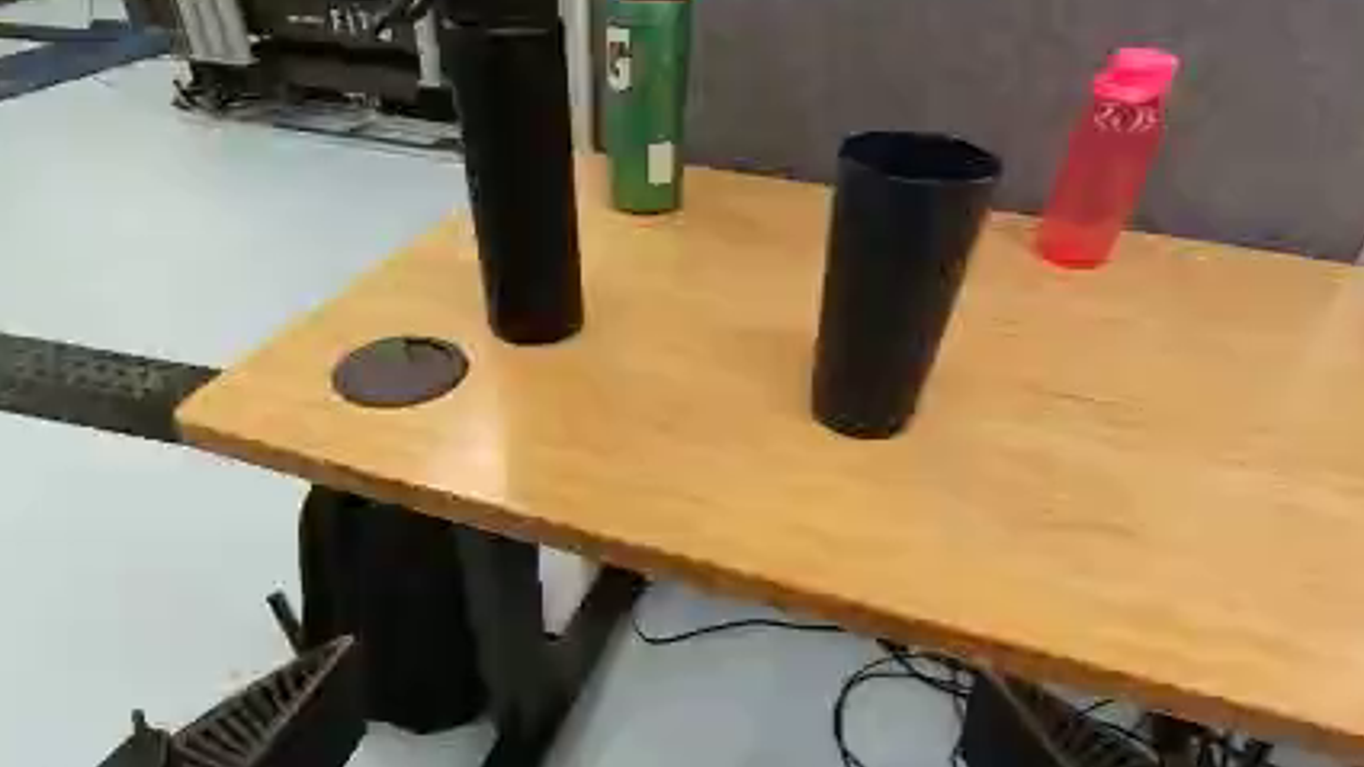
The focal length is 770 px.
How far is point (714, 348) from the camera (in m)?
0.580
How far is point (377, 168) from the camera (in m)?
2.789
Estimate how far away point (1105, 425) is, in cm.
51.0
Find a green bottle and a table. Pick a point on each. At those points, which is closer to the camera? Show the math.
Green bottle: pixel (649, 110), depth ≈ 69.2 cm
Table: pixel (1278, 386), depth ≈ 54.9 cm
Depths: 54.9 < 69.2
Closer: table
